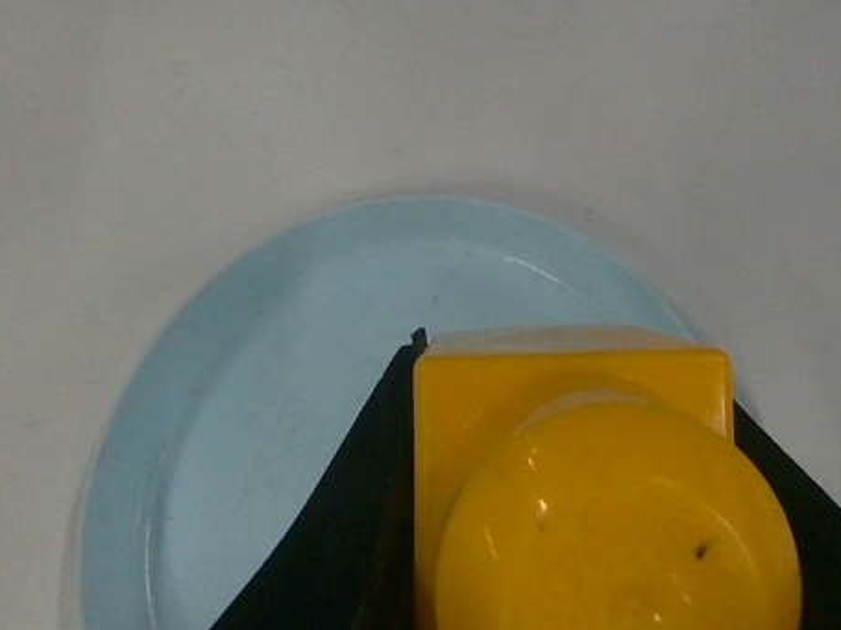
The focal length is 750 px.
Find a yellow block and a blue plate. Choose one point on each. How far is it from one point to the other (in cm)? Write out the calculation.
Yellow block: pixel (592, 501), depth ~ 5.8 cm
Blue plate: pixel (230, 422), depth ~ 22.4 cm
Difference in the image plane ~ 9.1 cm
Depth difference = 22.4 - 5.8 = 16.6 cm
Total distance = sqrt(difference in the image plane**2 + depth difference**2) = sqrt(9.1**2 + 16.6**2) = 18.9 cm
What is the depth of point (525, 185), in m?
0.270
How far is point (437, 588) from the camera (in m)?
0.065
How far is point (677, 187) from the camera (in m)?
0.270
